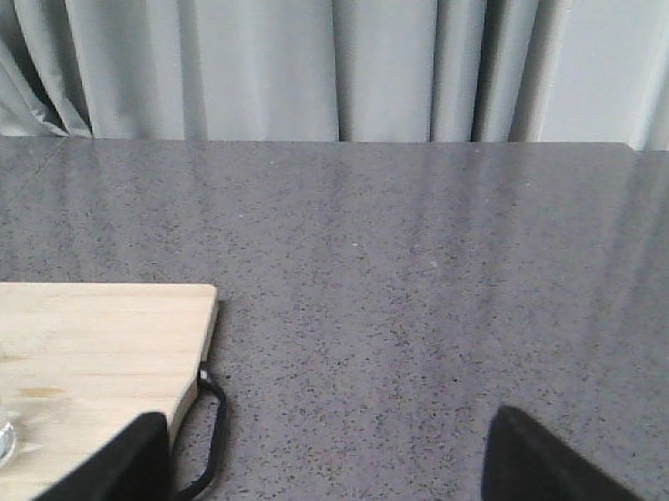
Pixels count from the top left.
how far sideways is the black strap at (221, 431) from the tool tip
A: 0.064m left
B: 0.064m right
A
How much farther forward along the tool axis is the black strap at (221, 431) than the fingertips?
A: 0.198m
B: 0.131m
A
